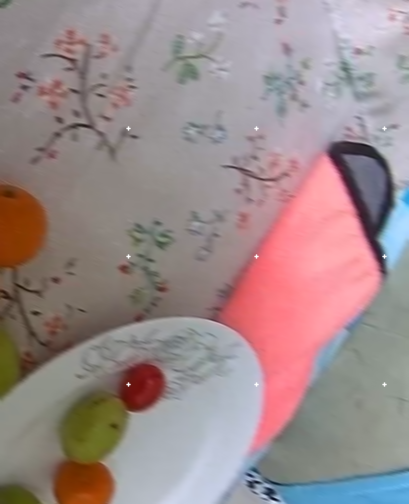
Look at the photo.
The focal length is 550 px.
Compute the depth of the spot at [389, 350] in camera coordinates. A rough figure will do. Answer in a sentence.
From the viewpoint of this photo, the spot at [389, 350] is 44 centimetres away.
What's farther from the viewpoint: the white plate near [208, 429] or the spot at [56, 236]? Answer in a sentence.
Out of the white plate near [208, 429] and the spot at [56, 236], the one further from the camera is the white plate near [208, 429].
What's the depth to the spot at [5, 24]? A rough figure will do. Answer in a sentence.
The spot at [5, 24] has a depth from the camera of 17 centimetres.
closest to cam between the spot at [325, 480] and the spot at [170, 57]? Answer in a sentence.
Comparing the spot at [325, 480] with the spot at [170, 57], the nearer to the camera is the spot at [170, 57].
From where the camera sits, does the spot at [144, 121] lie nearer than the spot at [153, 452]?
Yep
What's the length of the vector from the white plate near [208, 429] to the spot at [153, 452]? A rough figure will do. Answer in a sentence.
From the white plate near [208, 429] to the spot at [153, 452] it is 4 centimetres.
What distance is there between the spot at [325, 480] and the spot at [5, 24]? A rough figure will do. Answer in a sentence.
From the spot at [325, 480] to the spot at [5, 24] it is 39 centimetres.
